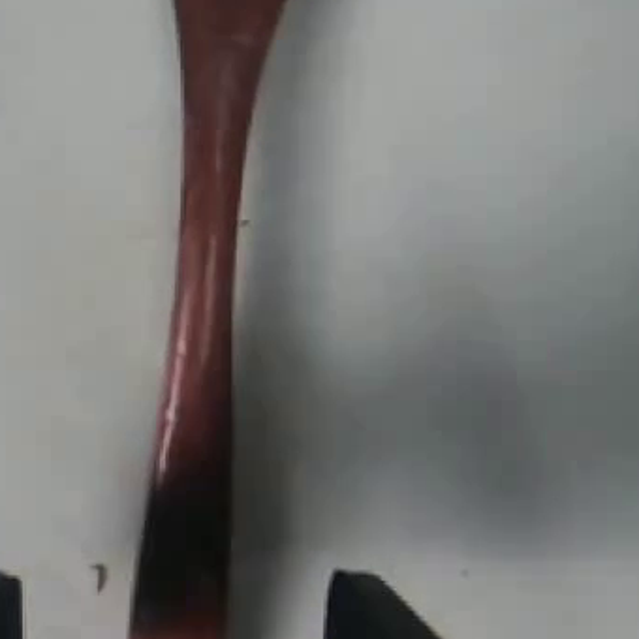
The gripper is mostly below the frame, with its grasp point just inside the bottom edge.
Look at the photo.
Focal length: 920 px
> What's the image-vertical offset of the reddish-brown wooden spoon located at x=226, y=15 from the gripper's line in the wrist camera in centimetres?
Looks like 7.5 centimetres up.
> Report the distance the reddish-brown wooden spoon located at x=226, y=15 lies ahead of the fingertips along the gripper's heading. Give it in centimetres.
Roughly 3.0 centimetres.
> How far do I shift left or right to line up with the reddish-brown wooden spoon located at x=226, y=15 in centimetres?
Maybe 0.7 centimetres to the right.
